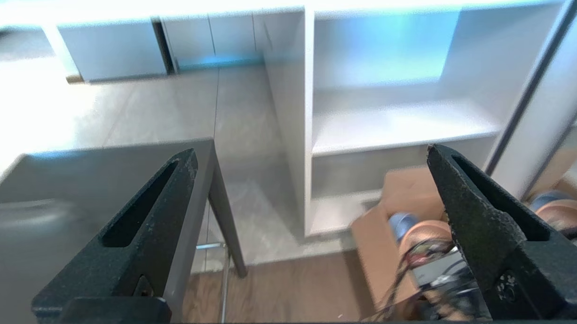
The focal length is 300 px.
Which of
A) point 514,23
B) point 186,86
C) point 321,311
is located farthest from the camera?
point 186,86

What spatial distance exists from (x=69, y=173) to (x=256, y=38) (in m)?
1.984

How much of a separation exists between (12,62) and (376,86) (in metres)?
3.071

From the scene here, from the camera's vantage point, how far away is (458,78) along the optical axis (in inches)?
39.30

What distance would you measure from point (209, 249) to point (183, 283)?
0.747 metres

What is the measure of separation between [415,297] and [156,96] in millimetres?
1940

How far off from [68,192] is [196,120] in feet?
4.326

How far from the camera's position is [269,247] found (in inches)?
43.53

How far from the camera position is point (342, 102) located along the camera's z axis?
98.7 cm

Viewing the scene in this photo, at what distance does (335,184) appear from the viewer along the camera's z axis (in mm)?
1199

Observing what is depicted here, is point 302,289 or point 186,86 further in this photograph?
point 186,86

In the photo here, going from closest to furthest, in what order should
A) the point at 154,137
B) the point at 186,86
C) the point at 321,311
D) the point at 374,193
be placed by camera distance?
the point at 321,311 < the point at 374,193 < the point at 154,137 < the point at 186,86

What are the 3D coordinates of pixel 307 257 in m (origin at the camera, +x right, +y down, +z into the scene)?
(0.067, 0.337, 1.065)

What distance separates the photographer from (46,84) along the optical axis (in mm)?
2242

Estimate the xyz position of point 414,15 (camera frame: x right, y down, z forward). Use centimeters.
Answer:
(39.1, -45.4, 93.9)

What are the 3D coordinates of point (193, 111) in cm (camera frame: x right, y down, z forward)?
(-58.3, -31.2, 188.9)

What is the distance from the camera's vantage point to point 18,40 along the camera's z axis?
2920 millimetres

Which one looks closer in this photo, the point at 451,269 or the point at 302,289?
the point at 451,269

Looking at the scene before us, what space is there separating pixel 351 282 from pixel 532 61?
791mm

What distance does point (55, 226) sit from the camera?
0.216m

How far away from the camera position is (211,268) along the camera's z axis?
104.4 centimetres

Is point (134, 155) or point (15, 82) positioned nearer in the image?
point (134, 155)

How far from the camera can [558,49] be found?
2.274 feet
